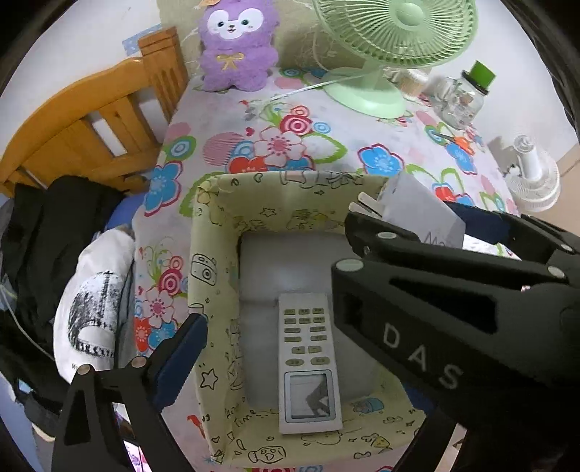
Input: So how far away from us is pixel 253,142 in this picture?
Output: 27.6 centimeters
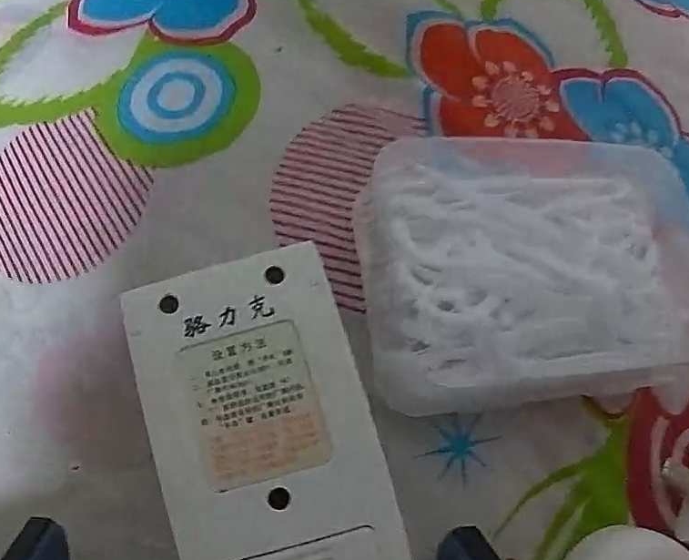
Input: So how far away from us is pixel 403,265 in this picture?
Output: 12.2 centimeters
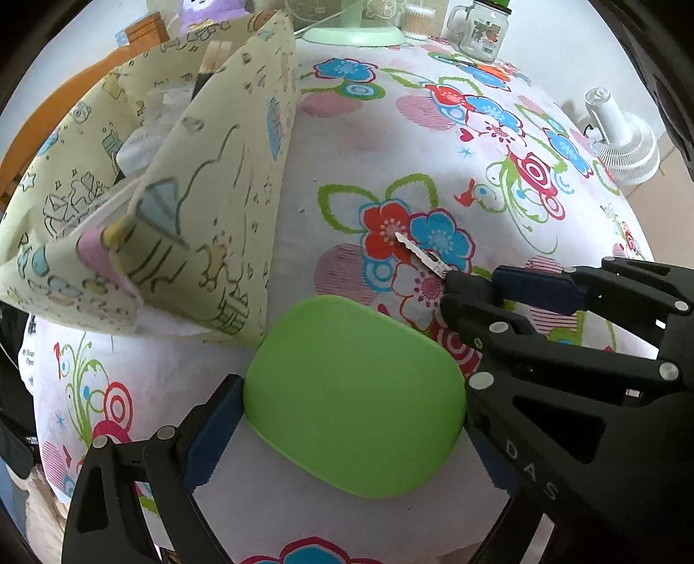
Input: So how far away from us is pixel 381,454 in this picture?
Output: 8.8 centimeters
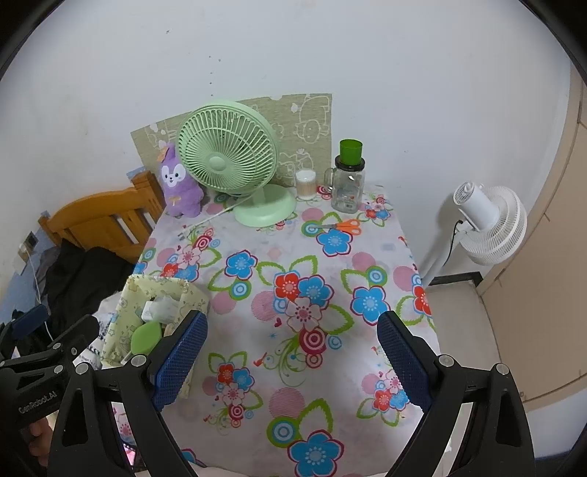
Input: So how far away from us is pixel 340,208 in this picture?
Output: 57.2 centimeters
